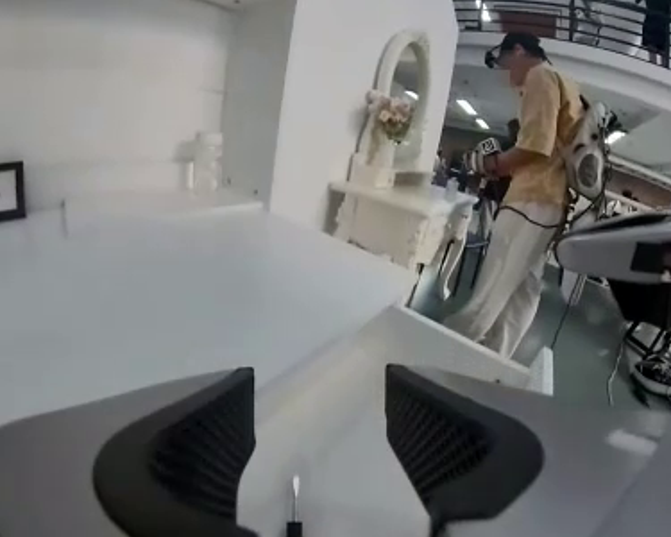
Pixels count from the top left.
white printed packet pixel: white printed packet not found
point (423, 58) to the person at (535, 199) dist: 977 mm
